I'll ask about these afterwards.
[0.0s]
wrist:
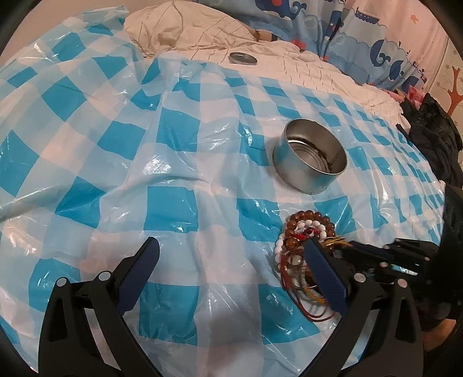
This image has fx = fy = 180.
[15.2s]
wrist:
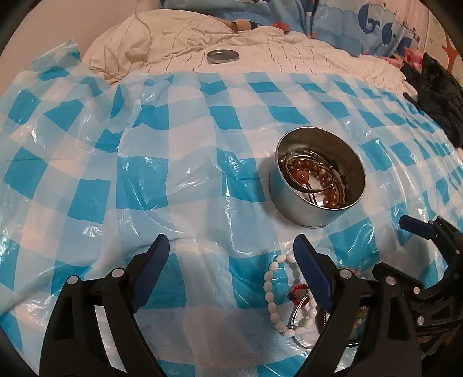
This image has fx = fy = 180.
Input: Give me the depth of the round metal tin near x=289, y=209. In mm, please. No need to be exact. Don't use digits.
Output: one hundred sixty-five millimetres
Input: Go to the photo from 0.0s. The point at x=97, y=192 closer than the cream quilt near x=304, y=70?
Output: yes
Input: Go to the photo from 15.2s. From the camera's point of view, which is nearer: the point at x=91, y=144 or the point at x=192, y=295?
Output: the point at x=192, y=295
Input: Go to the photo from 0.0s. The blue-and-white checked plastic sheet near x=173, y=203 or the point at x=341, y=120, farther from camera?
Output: the point at x=341, y=120
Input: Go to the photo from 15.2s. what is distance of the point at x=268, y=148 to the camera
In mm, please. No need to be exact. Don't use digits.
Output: two hundred twenty-three millimetres
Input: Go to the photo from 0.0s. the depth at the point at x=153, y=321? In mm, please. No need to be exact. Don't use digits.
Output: one hundred nine millimetres
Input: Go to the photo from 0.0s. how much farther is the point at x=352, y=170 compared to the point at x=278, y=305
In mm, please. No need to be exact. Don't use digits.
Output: one hundred thirty-four millimetres
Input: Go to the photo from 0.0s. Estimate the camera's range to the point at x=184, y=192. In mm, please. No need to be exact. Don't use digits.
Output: one hundred ninety-two millimetres
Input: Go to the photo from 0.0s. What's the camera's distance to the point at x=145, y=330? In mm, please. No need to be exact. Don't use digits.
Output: one hundred three millimetres
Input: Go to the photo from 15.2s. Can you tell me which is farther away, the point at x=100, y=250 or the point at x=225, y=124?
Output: the point at x=225, y=124
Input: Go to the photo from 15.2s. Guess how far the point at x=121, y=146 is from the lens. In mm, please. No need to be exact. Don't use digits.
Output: one hundred sixty-eight millimetres
